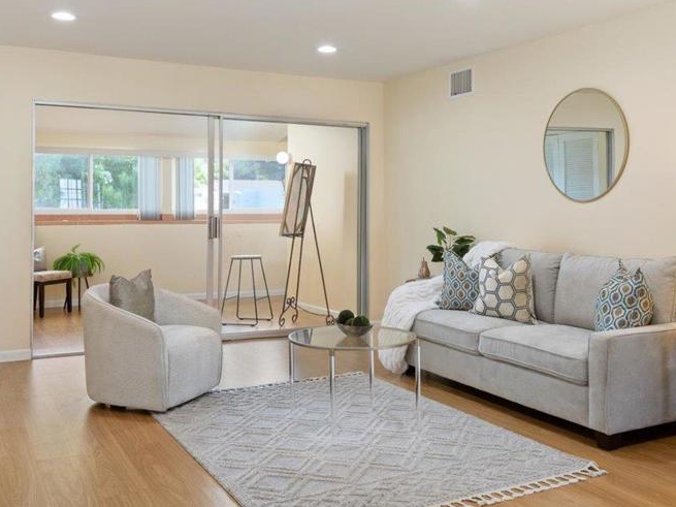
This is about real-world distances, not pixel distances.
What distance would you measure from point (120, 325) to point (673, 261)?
10.8 feet

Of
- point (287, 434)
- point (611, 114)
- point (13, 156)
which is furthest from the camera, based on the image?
point (13, 156)

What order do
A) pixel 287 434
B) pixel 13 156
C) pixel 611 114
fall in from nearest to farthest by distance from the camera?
pixel 287 434 → pixel 611 114 → pixel 13 156

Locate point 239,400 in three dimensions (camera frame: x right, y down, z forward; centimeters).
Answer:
(-63, 94, 473)

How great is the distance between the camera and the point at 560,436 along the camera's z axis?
158 inches

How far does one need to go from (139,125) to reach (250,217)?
1.31 metres

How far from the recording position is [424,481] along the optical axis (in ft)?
11.0

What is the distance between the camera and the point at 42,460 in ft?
12.2

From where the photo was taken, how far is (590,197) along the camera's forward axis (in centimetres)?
496

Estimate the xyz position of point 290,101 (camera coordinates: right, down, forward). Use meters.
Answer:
(-0.46, -1.49, 7.06)

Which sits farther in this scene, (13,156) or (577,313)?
(13,156)

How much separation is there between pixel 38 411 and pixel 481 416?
271 cm

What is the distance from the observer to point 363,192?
7.52 metres

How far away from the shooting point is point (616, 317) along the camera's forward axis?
13.4 feet

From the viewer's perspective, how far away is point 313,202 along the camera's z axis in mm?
7256

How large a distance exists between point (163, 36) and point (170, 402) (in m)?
2.74

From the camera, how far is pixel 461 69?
6256 millimetres

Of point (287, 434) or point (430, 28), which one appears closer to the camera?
point (287, 434)

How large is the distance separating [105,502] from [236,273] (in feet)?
12.7

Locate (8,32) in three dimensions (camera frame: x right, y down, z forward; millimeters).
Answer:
(-2435, -1637, 5369)

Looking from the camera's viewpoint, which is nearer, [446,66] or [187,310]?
[187,310]

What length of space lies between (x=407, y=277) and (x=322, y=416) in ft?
9.77

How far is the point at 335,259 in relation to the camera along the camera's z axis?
7.38m
